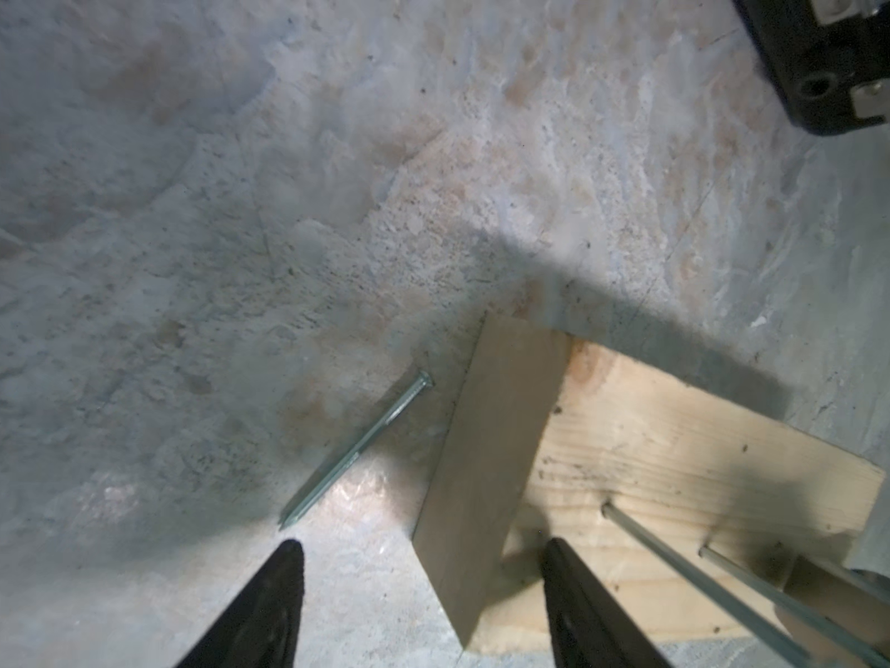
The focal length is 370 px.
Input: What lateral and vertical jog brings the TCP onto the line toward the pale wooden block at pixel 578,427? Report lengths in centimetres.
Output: 3.8cm to the right and 3.0cm up, then it's aligned.
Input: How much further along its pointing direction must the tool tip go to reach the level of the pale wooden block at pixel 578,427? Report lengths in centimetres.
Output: Approx. 1.0cm.
